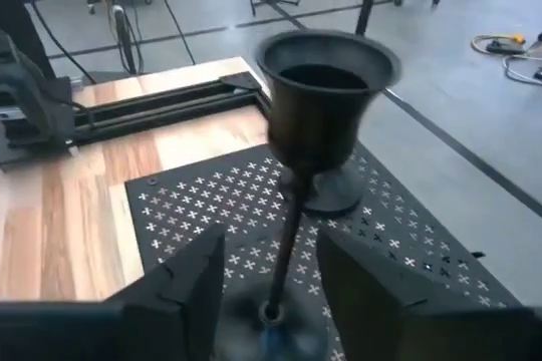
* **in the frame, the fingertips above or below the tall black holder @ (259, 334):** Above.
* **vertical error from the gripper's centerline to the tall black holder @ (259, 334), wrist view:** Down by 0.097 m.
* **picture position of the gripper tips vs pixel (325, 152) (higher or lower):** Lower.
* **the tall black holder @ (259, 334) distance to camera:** 0.195 m.
